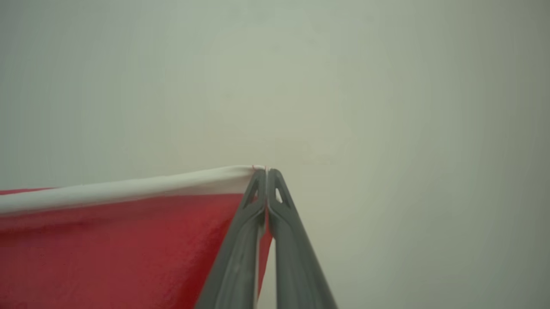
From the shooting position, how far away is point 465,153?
446mm

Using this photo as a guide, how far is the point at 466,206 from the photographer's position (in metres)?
0.446
